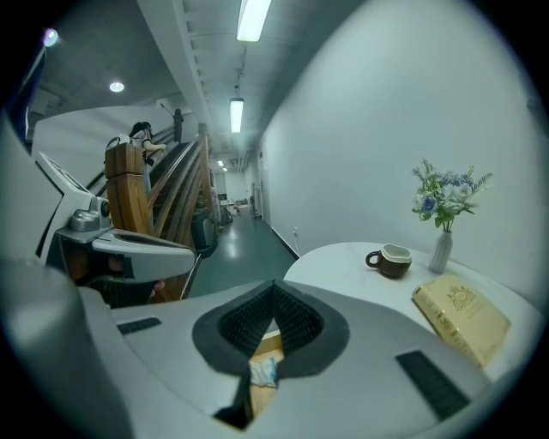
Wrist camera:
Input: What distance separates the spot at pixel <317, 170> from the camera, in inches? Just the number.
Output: 39.4
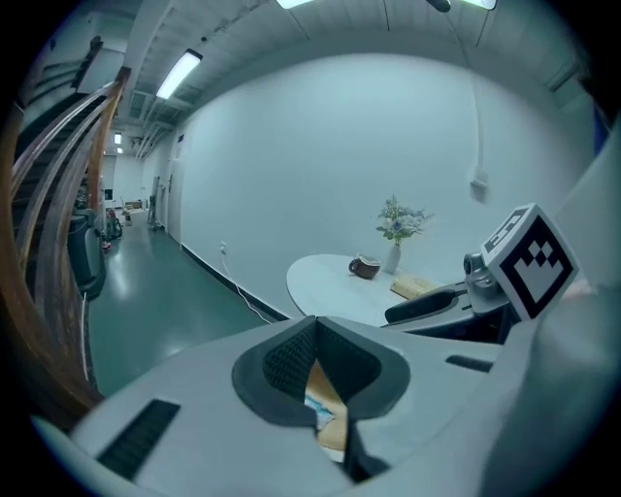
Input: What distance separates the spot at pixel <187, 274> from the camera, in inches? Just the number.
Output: 52.9
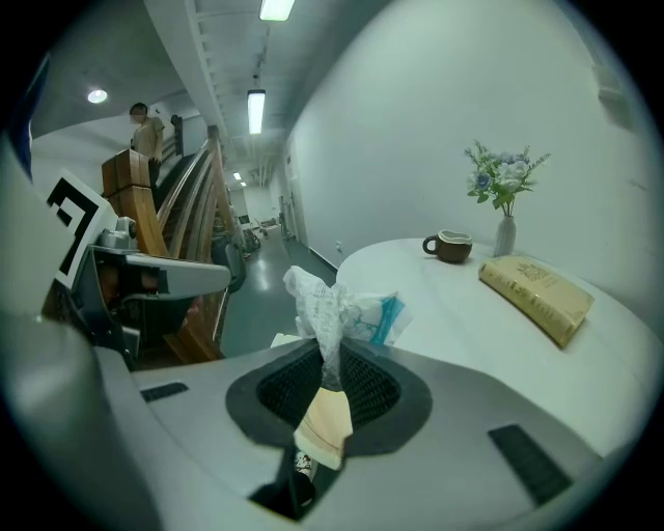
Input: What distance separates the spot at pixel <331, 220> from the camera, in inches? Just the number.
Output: 65.0
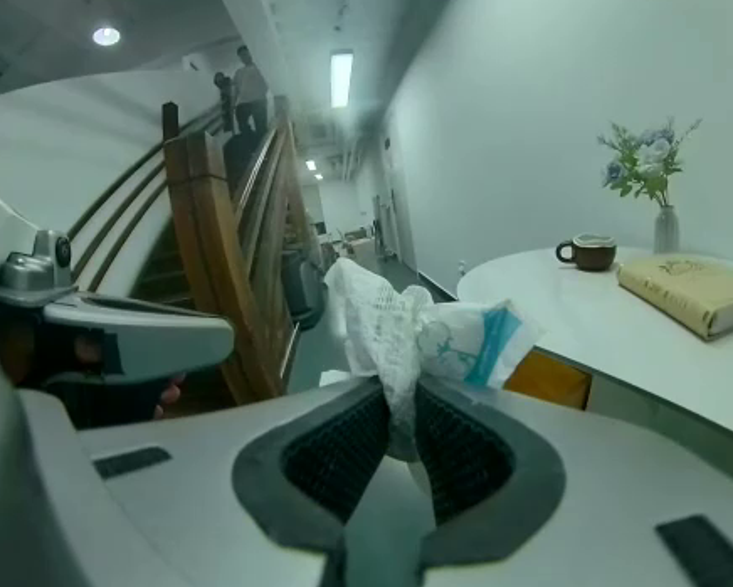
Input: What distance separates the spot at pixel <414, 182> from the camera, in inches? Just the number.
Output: 92.4
